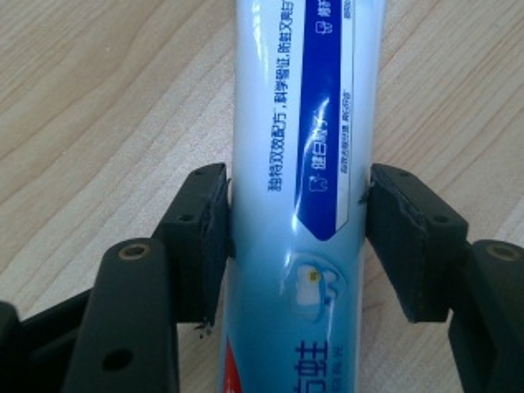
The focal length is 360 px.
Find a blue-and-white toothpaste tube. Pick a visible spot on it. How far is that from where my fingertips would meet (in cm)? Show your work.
Where the fingertips would meet: pixel (308, 204), depth ~ 11.2 cm
Blue-and-white toothpaste tube: pixel (308, 40), depth ~ 8.8 cm
Forward = object depth - fingertip depth = 8.8 - 11.2 = -2.4 cm
Right of the fingertips ~ -0.2 cm
Down from the fingertips ~ -4.1 cm
Distance = sqrt(forward**2 + right**2 + down**2) = sqrt((-2.4)**2 + (-0.2)**2 + (-4.1)**2) = 4.8 cm
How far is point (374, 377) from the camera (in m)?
0.117
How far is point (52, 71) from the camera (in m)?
0.126
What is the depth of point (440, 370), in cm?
11.9
